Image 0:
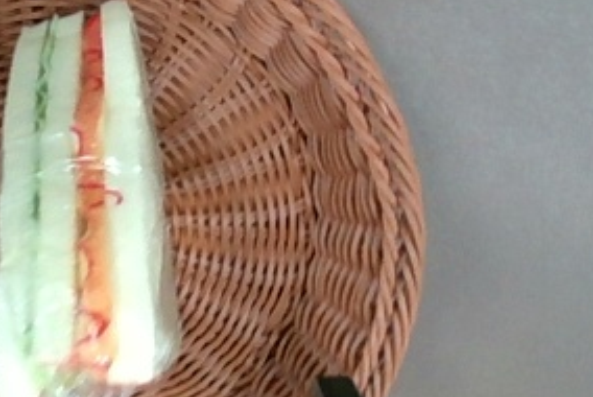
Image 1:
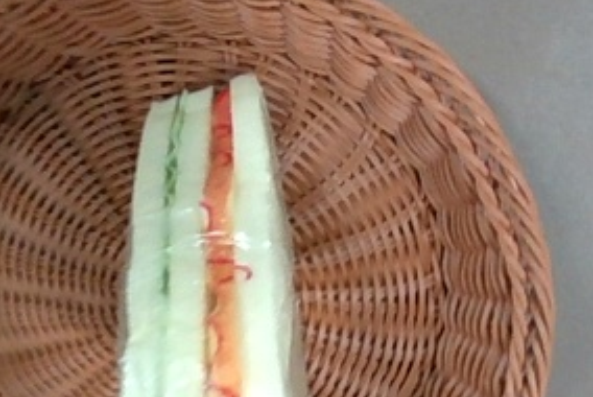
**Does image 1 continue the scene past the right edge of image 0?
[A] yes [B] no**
B

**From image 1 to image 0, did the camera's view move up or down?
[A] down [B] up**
A

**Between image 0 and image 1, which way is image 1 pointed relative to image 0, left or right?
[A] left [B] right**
A

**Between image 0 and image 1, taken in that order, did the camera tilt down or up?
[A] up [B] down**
A

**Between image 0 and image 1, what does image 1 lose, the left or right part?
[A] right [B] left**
A

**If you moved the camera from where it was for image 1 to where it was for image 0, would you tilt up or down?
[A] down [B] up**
A

